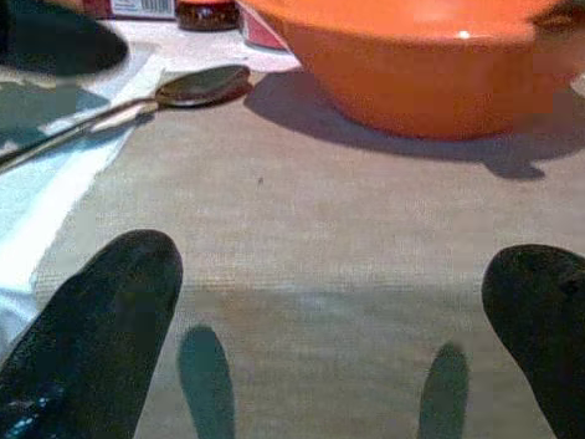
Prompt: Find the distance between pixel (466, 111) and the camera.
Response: 20.4 centimeters

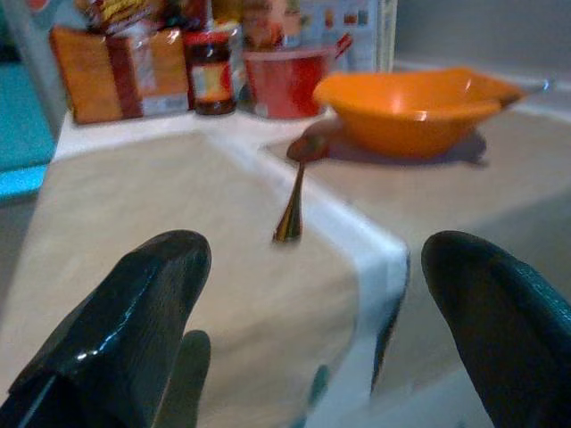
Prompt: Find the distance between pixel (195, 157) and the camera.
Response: 37.6 centimeters

